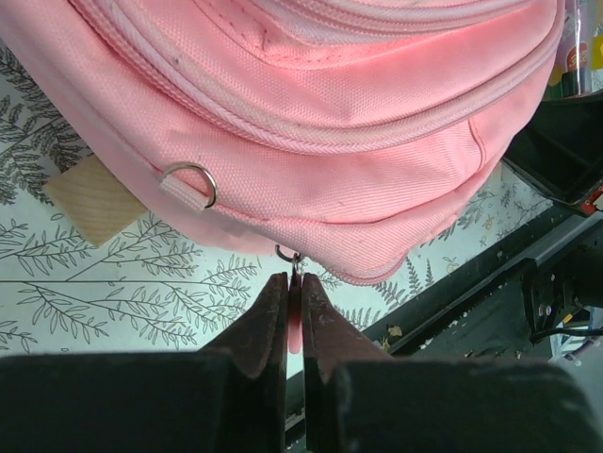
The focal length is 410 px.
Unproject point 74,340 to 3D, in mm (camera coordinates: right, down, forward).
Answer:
(-102, 51, 181)

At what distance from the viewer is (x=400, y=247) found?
13.2 cm

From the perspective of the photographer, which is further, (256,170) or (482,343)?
(482,343)

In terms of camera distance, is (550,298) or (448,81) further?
(550,298)

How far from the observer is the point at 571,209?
0.25 m

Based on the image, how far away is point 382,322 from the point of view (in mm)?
298

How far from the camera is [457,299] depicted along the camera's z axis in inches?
13.79

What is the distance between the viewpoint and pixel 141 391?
32mm

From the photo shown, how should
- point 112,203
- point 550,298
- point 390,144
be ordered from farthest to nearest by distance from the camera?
point 550,298 > point 112,203 > point 390,144

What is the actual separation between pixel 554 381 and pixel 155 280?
192 millimetres

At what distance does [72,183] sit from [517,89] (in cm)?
18.8

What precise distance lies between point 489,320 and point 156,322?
0.978 feet

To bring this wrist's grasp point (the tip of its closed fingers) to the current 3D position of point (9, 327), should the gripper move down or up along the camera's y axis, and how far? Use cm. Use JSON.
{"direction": "down", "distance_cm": 2.2}

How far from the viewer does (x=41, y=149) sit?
17.1cm

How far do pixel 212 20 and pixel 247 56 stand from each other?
0.01m

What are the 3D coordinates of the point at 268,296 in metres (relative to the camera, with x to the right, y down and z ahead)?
(-0.009, 0.020, 0.113)

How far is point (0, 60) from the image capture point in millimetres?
161

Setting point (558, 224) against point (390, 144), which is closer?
point (390, 144)

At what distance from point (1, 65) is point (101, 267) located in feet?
0.30

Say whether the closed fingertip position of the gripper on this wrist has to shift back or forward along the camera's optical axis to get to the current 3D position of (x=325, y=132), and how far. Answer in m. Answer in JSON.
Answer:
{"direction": "back", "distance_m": 0.035}

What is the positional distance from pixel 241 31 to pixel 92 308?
0.467 feet

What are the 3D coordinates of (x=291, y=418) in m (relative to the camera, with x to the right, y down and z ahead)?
(-0.006, 0.121, 0.253)

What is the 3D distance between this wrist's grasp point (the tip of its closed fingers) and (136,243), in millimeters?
90

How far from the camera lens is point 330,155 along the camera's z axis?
11.9 centimetres

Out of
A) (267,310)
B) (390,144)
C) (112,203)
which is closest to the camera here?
(267,310)

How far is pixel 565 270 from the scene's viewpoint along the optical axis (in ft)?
1.41

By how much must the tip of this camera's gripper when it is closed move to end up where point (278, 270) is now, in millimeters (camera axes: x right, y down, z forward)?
(-12, 6, 90)
